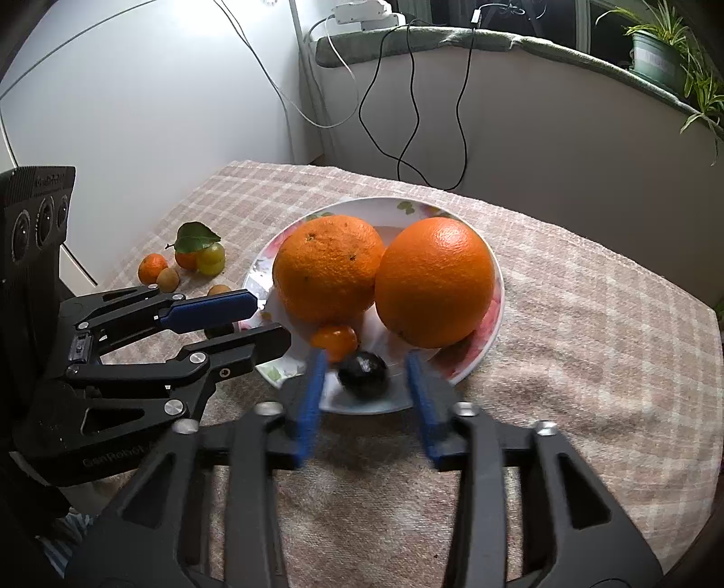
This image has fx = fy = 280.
> If the small orange fruit located at (x=154, y=262) tows the dark round fruit located at (x=363, y=370) behind it, which way is the pair heading in the image, left or right?
left
> Would a hand coming straight in from the right edge of the frame pass the small orange fruit located at (x=154, y=262)'s horizontal position before reaching the dark round fruit located at (x=363, y=370)'s?
no
> In a NumPy image array indexed as img[row, col] with row 0 at the top, is the row index of the small orange fruit located at (x=154, y=262) smaller than that of the dark round fruit located at (x=363, y=370)?
yes
> If the image is covered over from the top downward, is the small orange fruit located at (x=154, y=262) hidden before the dark round fruit located at (x=363, y=370)?
yes
> Cutting a taut straight cable from the camera to each object, which object, the dark round fruit located at (x=363, y=370) or the small orange fruit located at (x=154, y=262), gets the shorter cable?
the dark round fruit
> Suppose a laser rangefinder on the camera measures both. Which reflection returns later, the small orange fruit located at (x=154, y=262) or the dark round fruit located at (x=363, y=370)?
the small orange fruit
